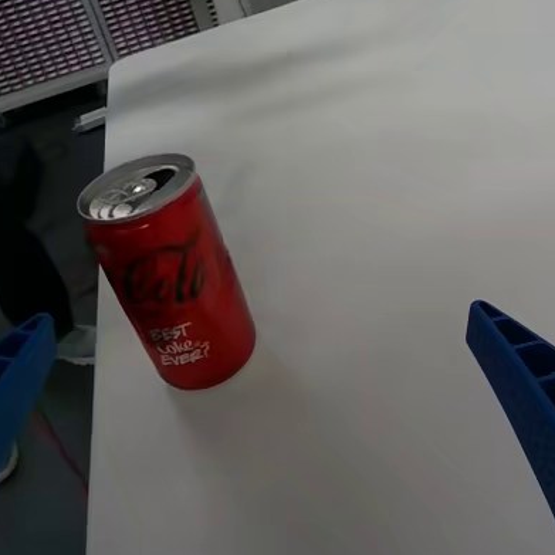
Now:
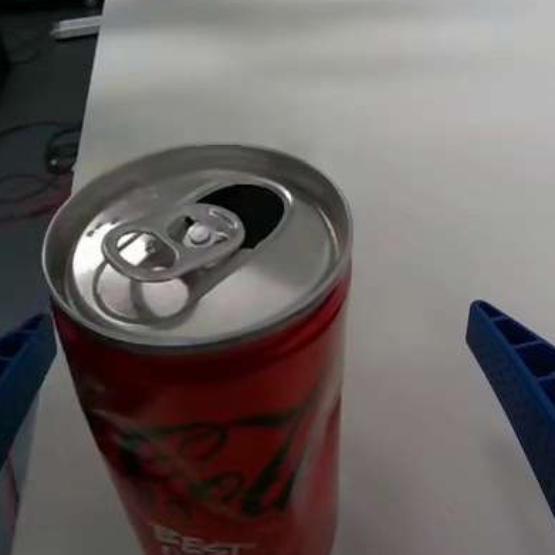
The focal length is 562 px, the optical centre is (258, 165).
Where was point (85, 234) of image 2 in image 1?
[95, 198]
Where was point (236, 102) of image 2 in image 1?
[206, 147]
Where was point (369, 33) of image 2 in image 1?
[304, 76]
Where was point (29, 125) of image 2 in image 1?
[68, 215]
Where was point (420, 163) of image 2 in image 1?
[328, 159]
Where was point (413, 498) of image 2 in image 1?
[300, 328]
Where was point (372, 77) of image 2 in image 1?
[302, 108]
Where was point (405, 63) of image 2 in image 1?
[327, 93]
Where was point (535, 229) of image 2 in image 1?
[395, 182]
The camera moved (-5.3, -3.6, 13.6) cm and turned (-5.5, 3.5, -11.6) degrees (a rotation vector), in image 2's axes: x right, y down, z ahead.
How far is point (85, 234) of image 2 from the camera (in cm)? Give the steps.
In image 1: (95, 198)
Lens distortion: small
Corrected for the turn = (95, 198) rotated by (5.5, -3.5, 11.6) degrees = (59, 107)
Shift in y = 107 − 234 = -127 px
Pixels from centre = 107 − 165 = -58 px
Depth = (focal length × move down − pixels from centre × move ahead) / shift = (562 × (-3.6) − (-58) × 13.6) / (-127) = (-2023.2 − (-788.8)) / (-127) = -1234.4 / (-127) = 9.7 cm
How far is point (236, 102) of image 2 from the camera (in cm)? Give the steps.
In image 1: (206, 147)
Lens distortion: small
Corrected for the turn = (206, 147) rotated by (5.5, -3.5, 11.6) degrees = (181, 79)
Shift in x = 181 − 236 = -55 px
Pixels from centre = 181 − 258 = -77 px
Depth = (focal length × move right − pixels from centre × move ahead) / shift = (562 × (-5.3) − (-77) × 13.6) / (-55) = (-2978.6 − (-1047.2)) / (-55) = -1931.4 / (-55) = 35.1 cm
